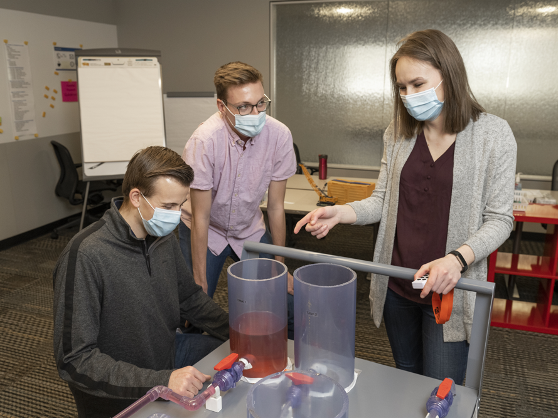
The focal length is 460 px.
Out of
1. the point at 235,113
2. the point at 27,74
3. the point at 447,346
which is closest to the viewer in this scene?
the point at 447,346

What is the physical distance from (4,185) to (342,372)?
400 cm

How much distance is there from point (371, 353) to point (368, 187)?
106 cm

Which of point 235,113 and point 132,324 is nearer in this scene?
point 132,324

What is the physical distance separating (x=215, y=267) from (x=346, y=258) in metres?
0.92

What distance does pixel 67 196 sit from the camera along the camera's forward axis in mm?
4201

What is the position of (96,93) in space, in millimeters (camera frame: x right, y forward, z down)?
(-1507, 3829, -953)

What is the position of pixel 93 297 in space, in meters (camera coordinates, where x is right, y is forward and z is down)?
(-0.46, 1.15, 0.22)

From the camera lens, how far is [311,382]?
797 mm

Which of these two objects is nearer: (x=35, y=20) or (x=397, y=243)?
(x=397, y=243)

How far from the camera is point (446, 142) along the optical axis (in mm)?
1215

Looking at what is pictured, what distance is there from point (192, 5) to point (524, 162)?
12.2 feet

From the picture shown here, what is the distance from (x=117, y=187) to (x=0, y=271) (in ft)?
4.24

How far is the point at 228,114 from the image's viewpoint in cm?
172

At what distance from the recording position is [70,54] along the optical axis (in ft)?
14.9

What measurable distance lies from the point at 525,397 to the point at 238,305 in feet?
5.95

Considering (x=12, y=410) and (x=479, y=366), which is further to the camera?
(x=12, y=410)

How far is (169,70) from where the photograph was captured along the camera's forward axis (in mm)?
5200

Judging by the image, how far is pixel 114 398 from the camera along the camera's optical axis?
3.86 feet

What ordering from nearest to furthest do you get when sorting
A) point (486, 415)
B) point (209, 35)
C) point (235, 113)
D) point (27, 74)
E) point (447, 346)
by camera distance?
point (447, 346)
point (235, 113)
point (486, 415)
point (27, 74)
point (209, 35)

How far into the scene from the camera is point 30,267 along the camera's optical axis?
3.67 metres

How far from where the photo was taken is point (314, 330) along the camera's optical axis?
2.96 ft

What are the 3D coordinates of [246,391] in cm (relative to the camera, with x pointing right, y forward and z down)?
(-7, 94, 37)
